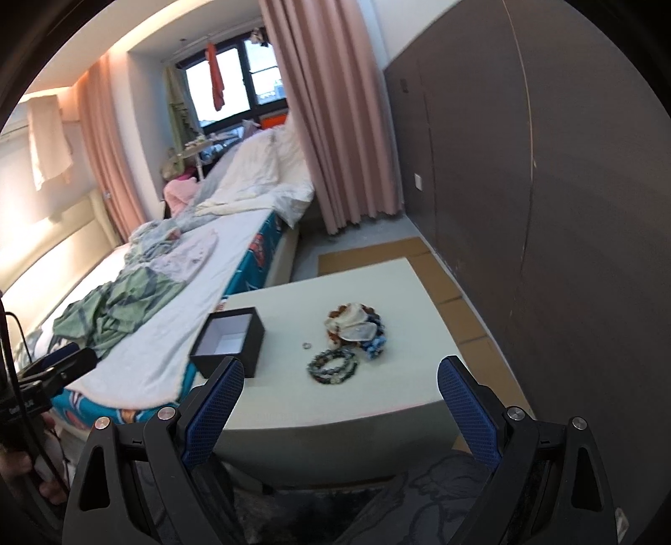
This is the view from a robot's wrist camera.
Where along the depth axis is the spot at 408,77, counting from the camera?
The depth is 1020mm.
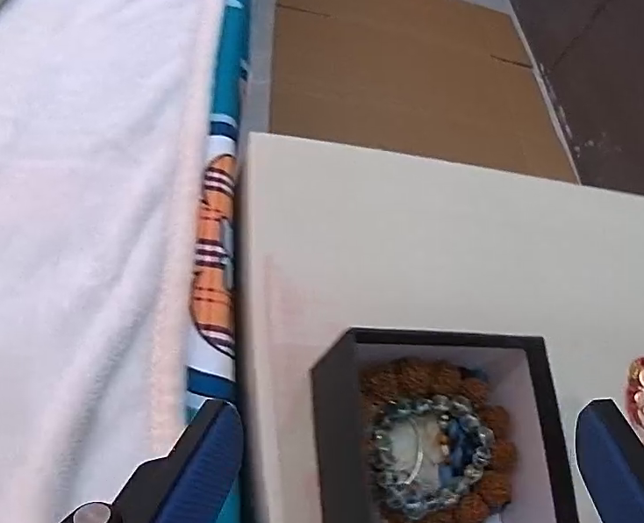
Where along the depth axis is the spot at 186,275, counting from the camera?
The depth is 277mm.
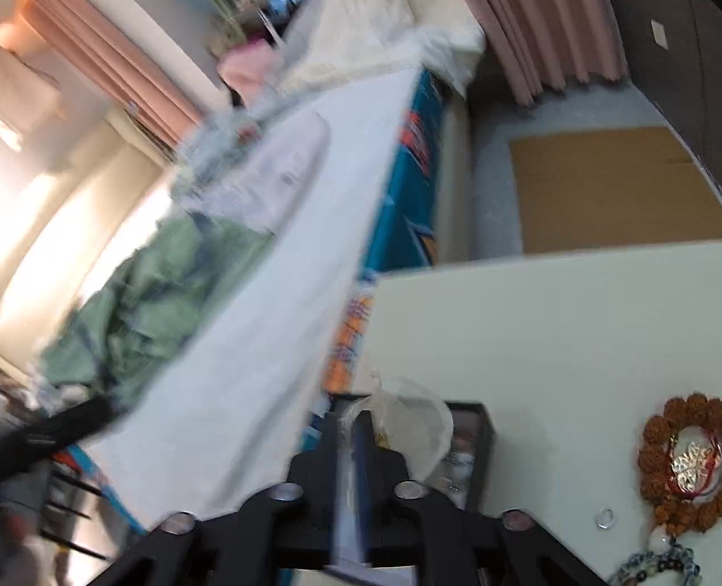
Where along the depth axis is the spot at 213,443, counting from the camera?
The depth is 332mm.
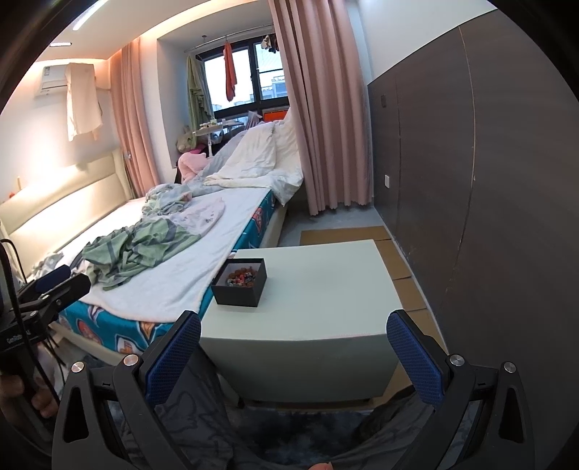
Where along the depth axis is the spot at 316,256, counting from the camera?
The depth is 650mm.
